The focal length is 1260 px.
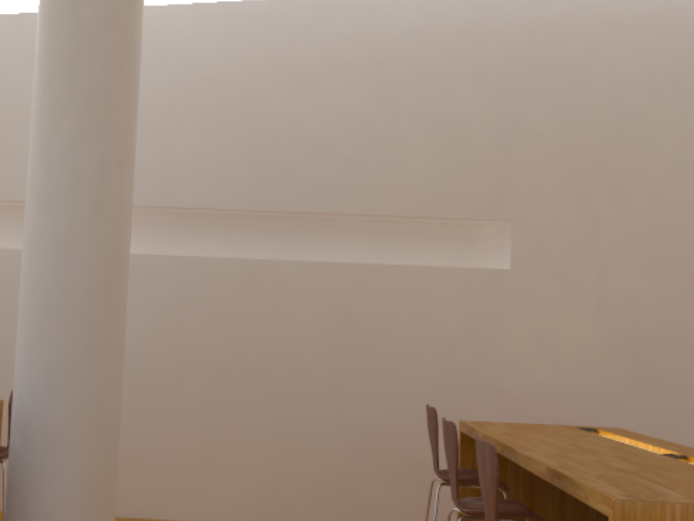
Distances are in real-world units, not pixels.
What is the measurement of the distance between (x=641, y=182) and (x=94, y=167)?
3198 millimetres

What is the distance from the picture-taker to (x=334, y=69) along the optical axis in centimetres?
680

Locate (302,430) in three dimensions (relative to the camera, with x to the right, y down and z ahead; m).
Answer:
(-0.23, 0.89, 6.66)

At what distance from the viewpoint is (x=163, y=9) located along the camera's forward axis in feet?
22.3

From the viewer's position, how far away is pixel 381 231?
22.8ft

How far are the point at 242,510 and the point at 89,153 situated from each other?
2523 mm

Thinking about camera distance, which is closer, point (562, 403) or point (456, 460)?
point (456, 460)

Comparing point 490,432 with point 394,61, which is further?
point 394,61

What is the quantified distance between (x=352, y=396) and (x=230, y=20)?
6.98 feet

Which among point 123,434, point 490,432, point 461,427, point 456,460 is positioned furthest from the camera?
point 123,434

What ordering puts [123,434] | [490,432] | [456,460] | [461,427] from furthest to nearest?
1. [123,434]
2. [461,427]
3. [490,432]
4. [456,460]

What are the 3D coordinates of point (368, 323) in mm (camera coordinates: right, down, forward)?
(110, 332, 6710)

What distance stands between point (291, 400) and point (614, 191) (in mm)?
2033

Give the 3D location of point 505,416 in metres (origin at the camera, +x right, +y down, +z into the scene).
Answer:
(0.82, 0.81, 6.70)

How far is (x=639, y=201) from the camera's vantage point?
22.3ft

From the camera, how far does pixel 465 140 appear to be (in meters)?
6.79

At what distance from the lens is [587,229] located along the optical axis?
678 centimetres

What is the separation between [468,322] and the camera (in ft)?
22.1

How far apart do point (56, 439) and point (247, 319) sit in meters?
2.06

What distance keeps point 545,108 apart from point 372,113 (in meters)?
0.92

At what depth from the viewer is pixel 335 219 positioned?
697 centimetres

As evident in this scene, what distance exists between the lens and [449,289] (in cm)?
673
